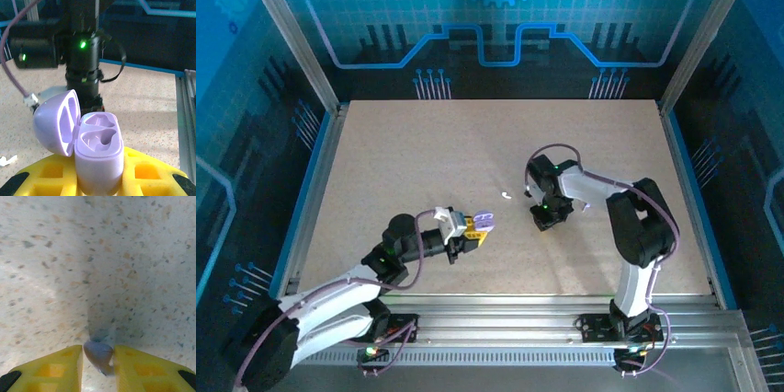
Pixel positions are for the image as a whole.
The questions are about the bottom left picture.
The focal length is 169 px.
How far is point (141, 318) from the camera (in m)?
0.090
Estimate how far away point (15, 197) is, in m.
0.069
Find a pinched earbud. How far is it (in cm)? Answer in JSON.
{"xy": [99, 354], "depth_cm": 8.9}
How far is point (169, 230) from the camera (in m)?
0.071
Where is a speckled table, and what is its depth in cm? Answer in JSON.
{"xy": [138, 250], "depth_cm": 7.5}
